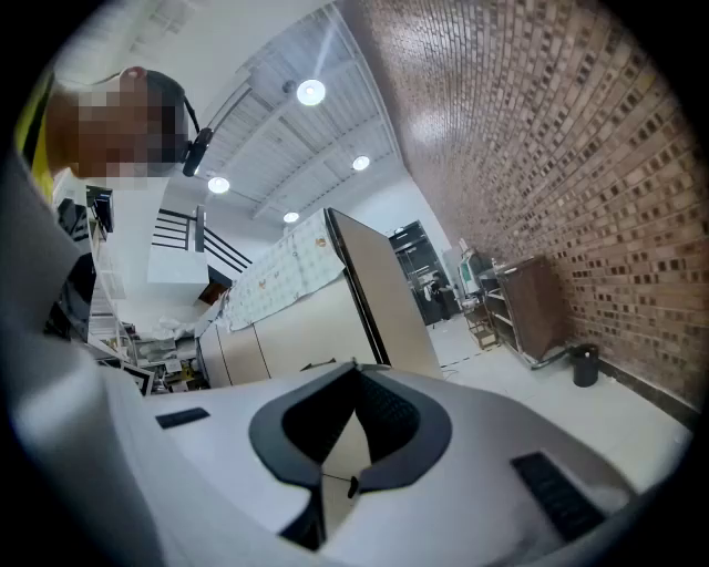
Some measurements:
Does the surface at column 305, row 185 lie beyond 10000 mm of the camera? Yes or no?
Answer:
No
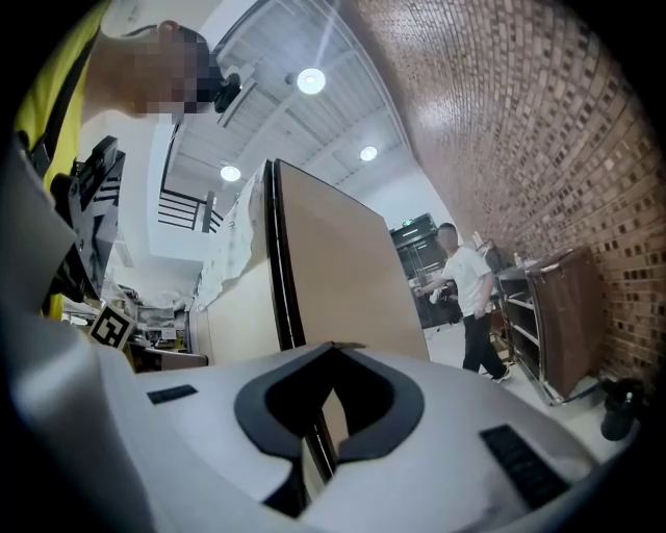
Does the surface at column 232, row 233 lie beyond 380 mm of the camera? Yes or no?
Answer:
Yes
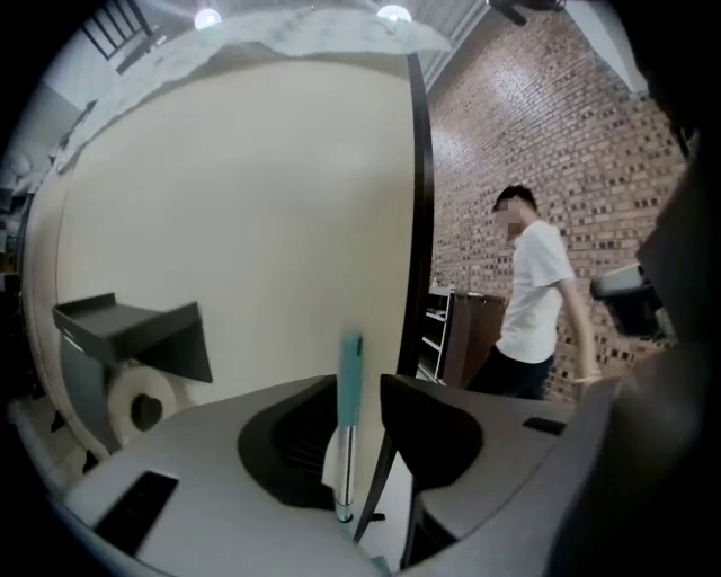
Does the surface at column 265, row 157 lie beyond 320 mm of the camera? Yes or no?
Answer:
No
